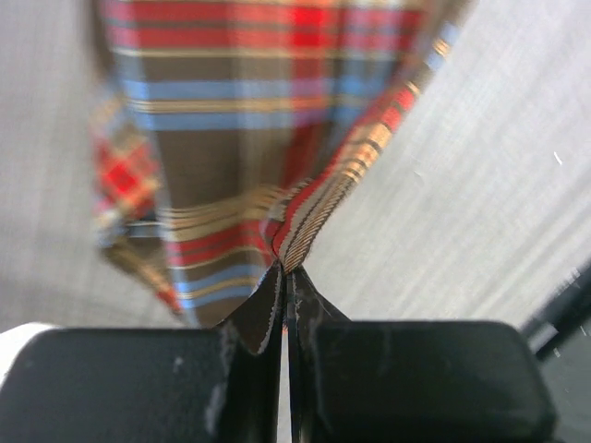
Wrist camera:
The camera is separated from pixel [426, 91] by 189 millimeters.
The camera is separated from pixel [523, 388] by 31 millimeters.
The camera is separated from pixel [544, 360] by 247 millimeters.
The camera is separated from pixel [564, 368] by 245 millimeters.
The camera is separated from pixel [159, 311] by 270 millimeters.
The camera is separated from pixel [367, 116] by 184 millimeters.
